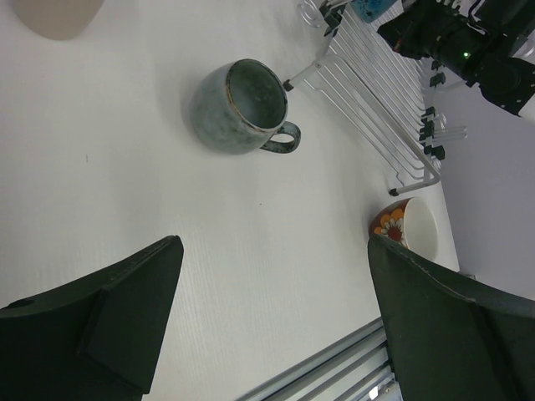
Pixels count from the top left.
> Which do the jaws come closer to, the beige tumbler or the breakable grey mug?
The breakable grey mug.
